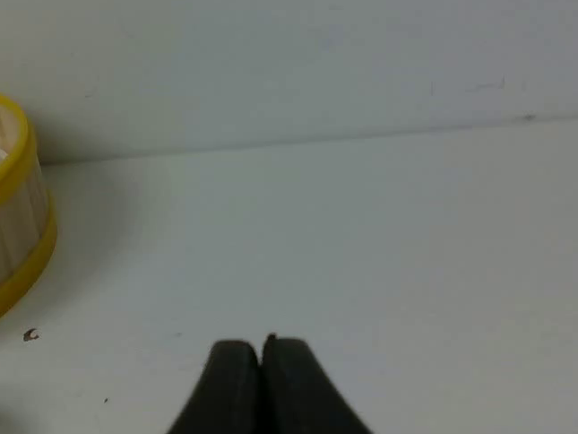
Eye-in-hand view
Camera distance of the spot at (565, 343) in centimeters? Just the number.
39.9
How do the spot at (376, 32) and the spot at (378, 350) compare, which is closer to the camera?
spot at (378, 350)
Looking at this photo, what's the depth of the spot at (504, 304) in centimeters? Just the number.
42.8
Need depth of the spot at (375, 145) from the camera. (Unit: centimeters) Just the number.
61.0
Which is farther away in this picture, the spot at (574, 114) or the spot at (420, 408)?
spot at (574, 114)
